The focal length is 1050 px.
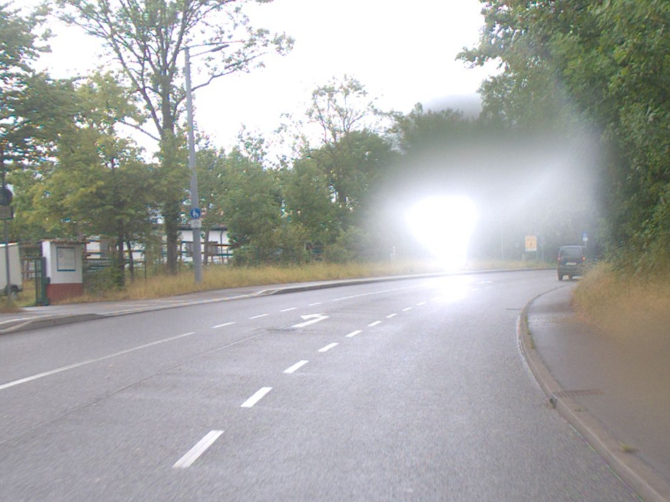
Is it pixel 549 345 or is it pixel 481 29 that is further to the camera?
pixel 481 29

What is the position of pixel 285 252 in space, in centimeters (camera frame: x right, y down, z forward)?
(-289, 12, 6170)

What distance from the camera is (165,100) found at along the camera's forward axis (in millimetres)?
42890

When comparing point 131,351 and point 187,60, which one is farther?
point 187,60

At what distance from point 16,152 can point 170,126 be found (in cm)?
2100

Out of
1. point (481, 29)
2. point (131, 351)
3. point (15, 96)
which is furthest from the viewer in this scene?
point (481, 29)

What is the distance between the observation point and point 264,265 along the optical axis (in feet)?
175

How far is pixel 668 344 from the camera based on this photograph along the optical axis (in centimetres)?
1273

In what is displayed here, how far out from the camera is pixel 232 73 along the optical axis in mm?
46264

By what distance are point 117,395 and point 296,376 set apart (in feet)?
8.32

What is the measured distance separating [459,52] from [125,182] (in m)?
12.6

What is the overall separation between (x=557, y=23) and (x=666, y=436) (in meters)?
12.4

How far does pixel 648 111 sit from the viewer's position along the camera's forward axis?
15.2m

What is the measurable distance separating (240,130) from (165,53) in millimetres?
16862

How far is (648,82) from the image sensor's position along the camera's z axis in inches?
563

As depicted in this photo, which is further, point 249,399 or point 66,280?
point 66,280

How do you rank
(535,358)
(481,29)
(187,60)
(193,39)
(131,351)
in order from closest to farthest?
1. (535,358)
2. (131,351)
3. (481,29)
4. (187,60)
5. (193,39)

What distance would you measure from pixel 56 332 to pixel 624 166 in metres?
11.1

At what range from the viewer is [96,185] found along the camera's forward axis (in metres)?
34.9

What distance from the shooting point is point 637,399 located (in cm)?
990

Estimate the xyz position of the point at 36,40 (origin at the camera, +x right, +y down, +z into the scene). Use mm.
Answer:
(-6577, -4419, 23347)

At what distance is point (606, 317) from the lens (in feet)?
62.0

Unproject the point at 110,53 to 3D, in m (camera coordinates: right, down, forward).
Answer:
(-8.31, -6.96, 39.11)
